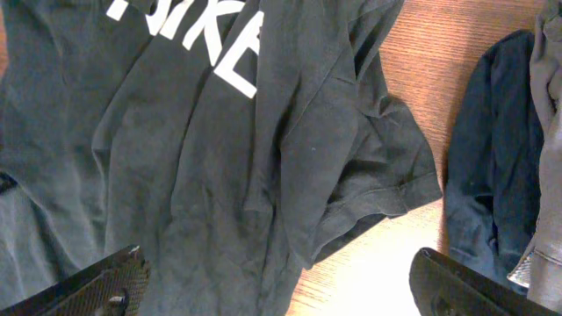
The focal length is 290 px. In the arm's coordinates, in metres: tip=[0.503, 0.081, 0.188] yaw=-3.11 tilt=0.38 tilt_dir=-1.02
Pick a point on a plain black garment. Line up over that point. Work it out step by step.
Plain black garment: at (493, 192)
Where the gripper would land: (316, 175)
Error right in the image ≈ 0.144 m
Error up in the image ≈ -0.006 m
Image right, in the arm's axes = (cos(yaw), sin(yaw)) = (cos(-3.11), sin(-3.11)) = (-1.000, -0.032)
Image up, in the arm's axes = (-sin(yaw), cos(yaw)) = (0.032, -1.000)
Move = error right × image right + error up × image up = 0.144 × (-1.000, -0.032) + (-0.006) × (0.032, -1.000) = (-0.144, 0.001) m
Target = tip + move = (0.503, 0.081) + (-0.144, 0.001) = (0.359, 0.082) m
Length of the move = √((-0.144)² + 0.001²) = 0.144 m
Lined up before moving (within 0.02 m)? 0.144 ≥ 0.02, so no
